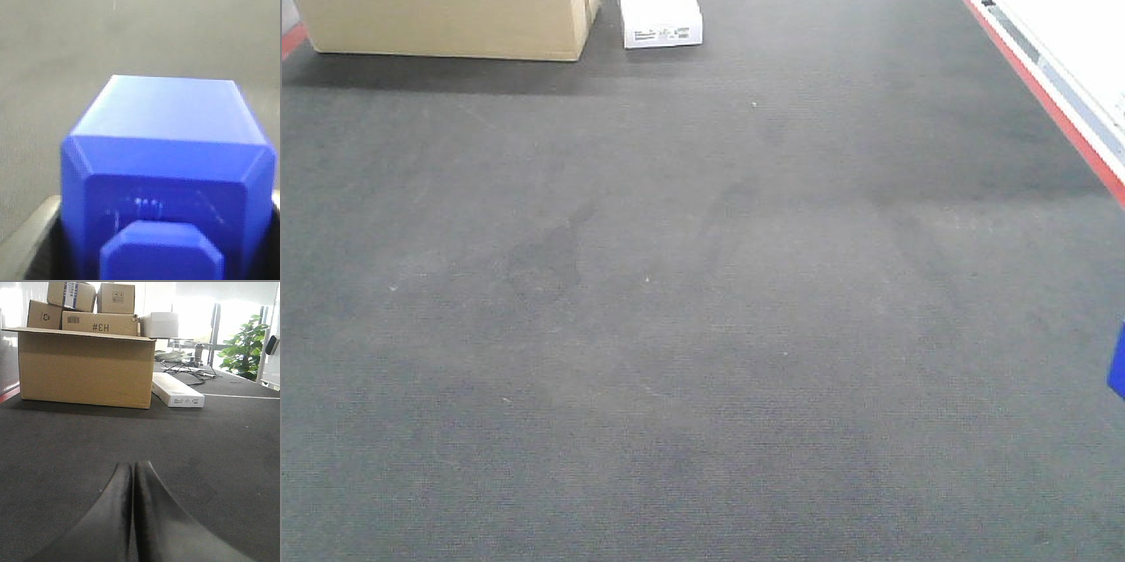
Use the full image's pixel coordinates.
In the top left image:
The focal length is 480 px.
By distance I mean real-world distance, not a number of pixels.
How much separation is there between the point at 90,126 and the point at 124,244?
3.3cm

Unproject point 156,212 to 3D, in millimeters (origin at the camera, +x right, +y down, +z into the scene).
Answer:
(4, 15, 102)

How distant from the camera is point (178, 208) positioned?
0.102 metres

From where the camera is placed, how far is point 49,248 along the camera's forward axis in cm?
10.5

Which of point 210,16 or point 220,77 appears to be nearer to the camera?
point 220,77

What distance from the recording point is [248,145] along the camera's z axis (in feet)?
0.356

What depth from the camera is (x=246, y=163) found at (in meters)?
0.103

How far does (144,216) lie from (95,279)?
1.9 centimetres

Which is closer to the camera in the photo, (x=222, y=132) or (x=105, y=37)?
(x=222, y=132)

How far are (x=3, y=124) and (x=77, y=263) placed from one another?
1.585 ft

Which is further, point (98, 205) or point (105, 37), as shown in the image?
point (105, 37)

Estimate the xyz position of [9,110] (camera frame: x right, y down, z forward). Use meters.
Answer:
(-0.158, -0.036, 0.592)

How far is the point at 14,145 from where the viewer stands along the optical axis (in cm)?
53.8

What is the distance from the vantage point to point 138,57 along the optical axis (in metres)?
0.710

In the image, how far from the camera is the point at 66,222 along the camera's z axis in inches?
4.39

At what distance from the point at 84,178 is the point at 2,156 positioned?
0.442m

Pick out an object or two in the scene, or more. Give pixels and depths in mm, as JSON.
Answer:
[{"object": "blue block", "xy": [166, 148], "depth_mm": 108}]

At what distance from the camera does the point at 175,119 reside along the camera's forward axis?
126 millimetres
